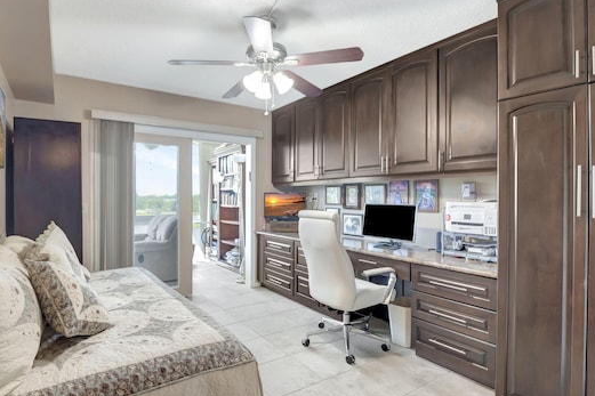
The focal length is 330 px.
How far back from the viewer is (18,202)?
2587mm

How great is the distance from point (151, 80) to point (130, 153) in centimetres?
80

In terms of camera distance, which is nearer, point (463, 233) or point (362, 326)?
point (463, 233)

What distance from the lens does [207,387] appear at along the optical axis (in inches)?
49.8

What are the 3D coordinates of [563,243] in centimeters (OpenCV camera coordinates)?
(141, 25, 187)

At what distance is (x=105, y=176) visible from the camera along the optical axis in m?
3.31

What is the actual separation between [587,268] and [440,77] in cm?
167

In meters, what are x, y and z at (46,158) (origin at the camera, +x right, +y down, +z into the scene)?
(-2.19, -0.35, 2.72)

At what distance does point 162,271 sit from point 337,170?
257 centimetres

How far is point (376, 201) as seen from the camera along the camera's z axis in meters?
3.74

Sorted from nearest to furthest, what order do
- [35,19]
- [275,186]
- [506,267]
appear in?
[35,19]
[506,267]
[275,186]

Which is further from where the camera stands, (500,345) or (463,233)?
(463,233)

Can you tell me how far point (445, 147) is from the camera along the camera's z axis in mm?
2722

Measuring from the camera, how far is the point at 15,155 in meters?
2.60

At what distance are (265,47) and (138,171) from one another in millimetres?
2562

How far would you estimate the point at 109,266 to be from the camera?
3302mm

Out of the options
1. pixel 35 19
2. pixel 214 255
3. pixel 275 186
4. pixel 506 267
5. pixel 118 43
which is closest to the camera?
pixel 35 19

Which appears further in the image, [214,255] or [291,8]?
[214,255]

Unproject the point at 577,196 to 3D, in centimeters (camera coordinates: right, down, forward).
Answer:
(143, 0, 182)

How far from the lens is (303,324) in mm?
3284

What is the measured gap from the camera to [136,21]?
2224mm

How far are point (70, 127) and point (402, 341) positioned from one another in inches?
135

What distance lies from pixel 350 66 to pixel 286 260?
230 cm
